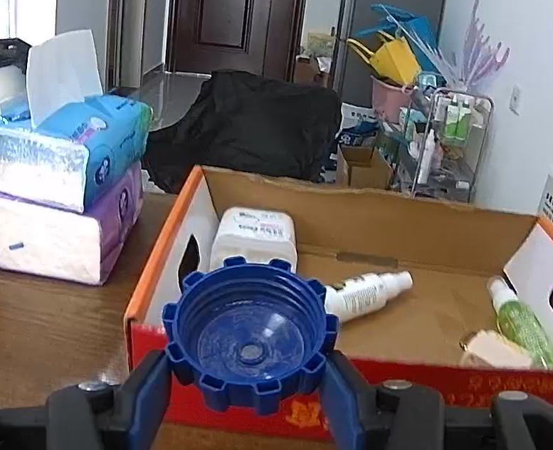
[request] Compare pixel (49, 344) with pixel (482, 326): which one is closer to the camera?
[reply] Should be pixel (49, 344).
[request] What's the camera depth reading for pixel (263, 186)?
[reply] About 46.3 centimetres from the camera.
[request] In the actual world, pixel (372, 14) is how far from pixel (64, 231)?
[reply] Approximately 268.3 centimetres.
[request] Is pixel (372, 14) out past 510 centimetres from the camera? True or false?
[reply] false
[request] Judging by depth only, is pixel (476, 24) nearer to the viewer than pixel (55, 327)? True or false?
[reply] false
